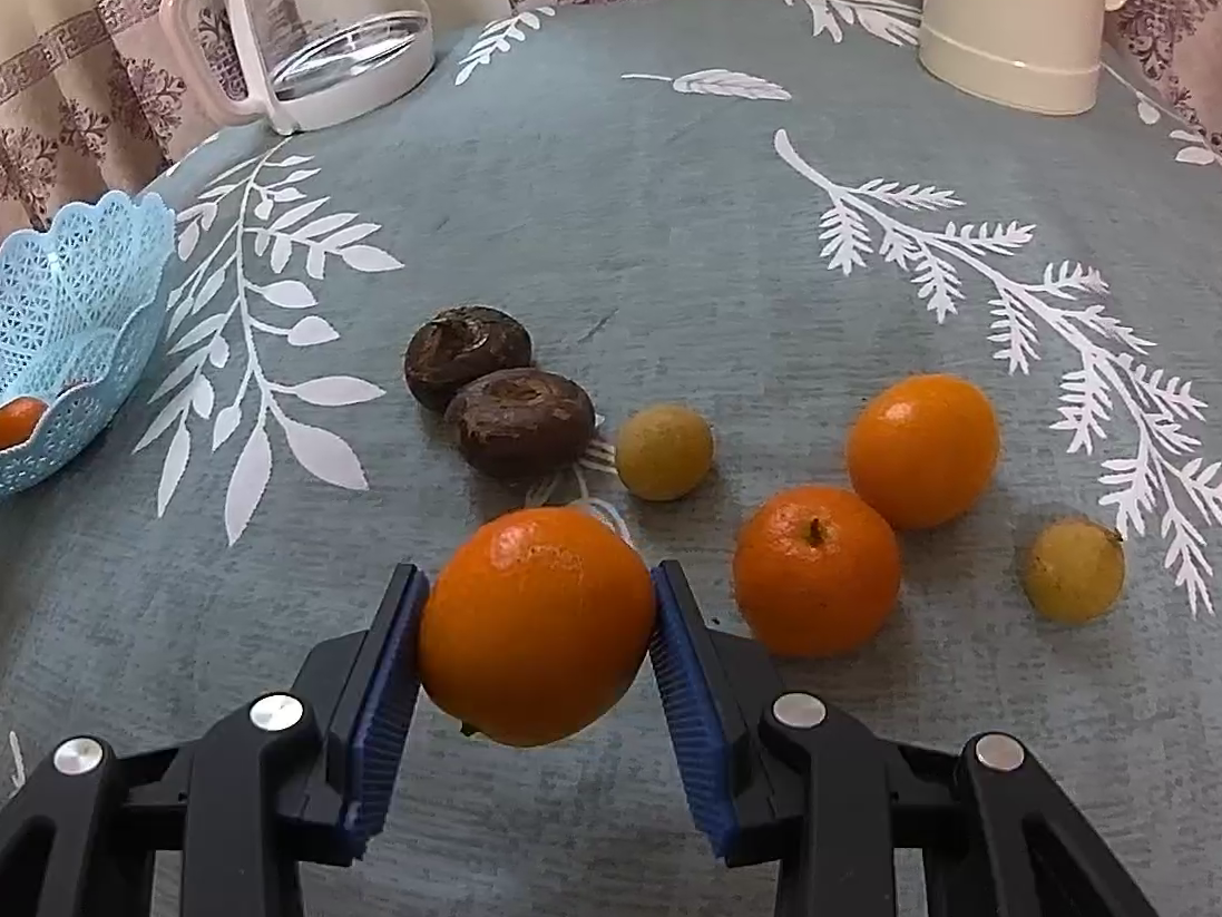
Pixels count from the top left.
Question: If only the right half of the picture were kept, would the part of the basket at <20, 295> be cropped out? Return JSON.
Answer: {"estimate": "yes"}

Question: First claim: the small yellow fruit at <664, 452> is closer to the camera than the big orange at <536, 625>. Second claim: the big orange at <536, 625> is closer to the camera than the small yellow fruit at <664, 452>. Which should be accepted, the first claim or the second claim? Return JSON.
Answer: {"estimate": "the second claim"}

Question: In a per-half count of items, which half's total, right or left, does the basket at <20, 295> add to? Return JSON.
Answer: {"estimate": "left"}

